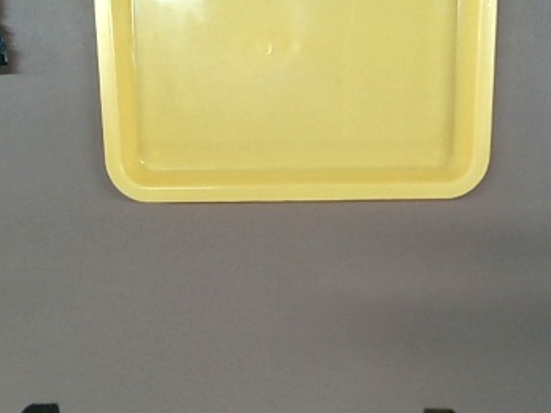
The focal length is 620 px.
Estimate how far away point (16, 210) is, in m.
0.571
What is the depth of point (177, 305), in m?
0.586
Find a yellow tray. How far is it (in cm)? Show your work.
Position in the image: (296, 27)
Edge pixels: (99, 41), (494, 35)
Size in pixels = sqrt((494 - 99)^2 + (41 - 35)^2) = 395 px
Actual size ≈ 33.7 cm
Distance = focal length * actual size / size in pixels = 620 * 33.7 / 395 = 52.9 cm
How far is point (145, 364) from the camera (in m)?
0.597
